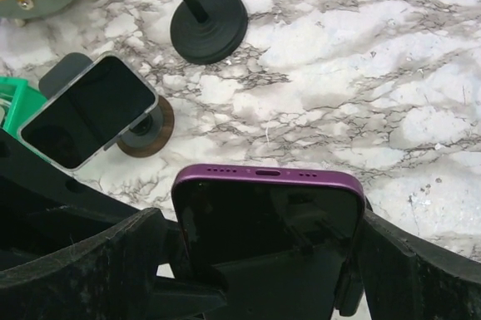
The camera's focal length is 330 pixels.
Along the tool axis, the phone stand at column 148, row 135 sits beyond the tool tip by 24.4 centimetres.
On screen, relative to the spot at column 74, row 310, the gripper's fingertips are higher.
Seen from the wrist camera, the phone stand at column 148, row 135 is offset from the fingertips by 15.5 centimetres left.
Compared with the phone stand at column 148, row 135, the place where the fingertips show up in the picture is lower.
